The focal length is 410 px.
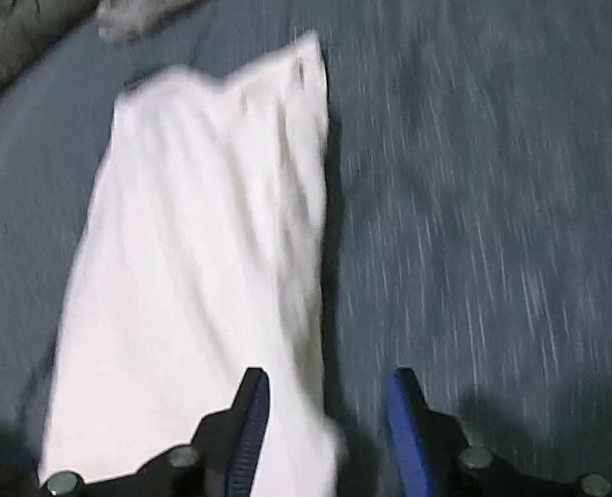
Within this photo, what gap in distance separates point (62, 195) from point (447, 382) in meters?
0.443

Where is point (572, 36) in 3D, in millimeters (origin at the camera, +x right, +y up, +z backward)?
(201, 169, -237)

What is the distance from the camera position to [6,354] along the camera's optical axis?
0.340 m

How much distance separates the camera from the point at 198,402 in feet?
0.717

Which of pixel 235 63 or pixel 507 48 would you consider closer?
pixel 507 48

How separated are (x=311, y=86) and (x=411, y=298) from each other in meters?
0.198

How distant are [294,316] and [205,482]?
14.2 centimetres

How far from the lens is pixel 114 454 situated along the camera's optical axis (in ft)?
0.737

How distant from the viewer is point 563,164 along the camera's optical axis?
7.67 inches

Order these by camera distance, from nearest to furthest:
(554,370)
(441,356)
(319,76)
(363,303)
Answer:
1. (554,370)
2. (441,356)
3. (363,303)
4. (319,76)

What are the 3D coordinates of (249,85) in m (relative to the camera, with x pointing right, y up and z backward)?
(-0.052, 0.146, -0.345)

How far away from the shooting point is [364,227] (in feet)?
0.793

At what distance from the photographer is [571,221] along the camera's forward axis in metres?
0.180

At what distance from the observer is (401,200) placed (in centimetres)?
23.9

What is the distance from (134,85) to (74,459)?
0.434 meters

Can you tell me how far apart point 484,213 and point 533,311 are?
62 millimetres

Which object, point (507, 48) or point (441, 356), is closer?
point (441, 356)

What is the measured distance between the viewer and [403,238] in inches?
8.84

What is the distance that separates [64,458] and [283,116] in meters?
0.310

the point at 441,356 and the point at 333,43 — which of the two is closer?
the point at 441,356

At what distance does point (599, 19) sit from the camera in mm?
232

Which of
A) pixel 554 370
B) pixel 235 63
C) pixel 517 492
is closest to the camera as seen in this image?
pixel 517 492

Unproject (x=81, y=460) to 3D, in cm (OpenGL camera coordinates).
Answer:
(-16.3, -14.7, -23.2)
